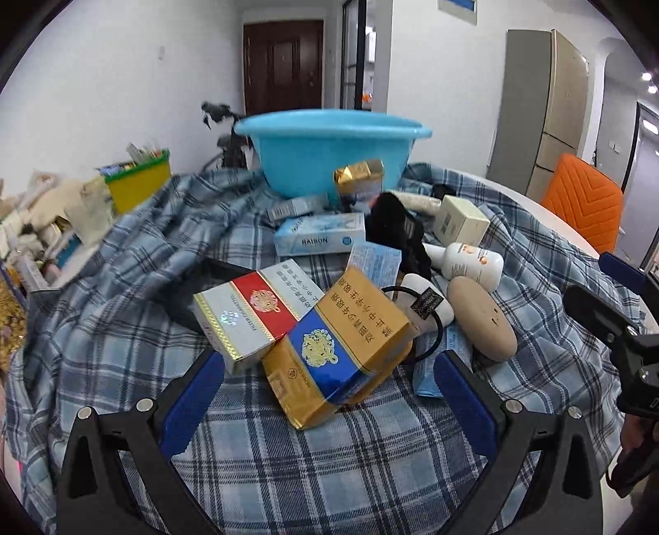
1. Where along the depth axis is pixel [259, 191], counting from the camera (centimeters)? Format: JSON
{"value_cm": 33.9}
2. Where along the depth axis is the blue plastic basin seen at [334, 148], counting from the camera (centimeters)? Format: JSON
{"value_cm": 26.3}
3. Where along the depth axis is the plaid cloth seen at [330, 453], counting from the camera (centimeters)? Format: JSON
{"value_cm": 12.0}
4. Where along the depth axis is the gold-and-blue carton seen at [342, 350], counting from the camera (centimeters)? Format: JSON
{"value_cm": 12.6}
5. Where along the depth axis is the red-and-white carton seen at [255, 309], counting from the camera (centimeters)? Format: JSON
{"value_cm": 15.9}
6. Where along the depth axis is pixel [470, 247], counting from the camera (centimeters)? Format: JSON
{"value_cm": 21.4}
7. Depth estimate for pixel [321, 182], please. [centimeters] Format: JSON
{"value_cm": 30.7}
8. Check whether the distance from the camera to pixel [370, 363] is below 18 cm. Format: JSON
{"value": true}
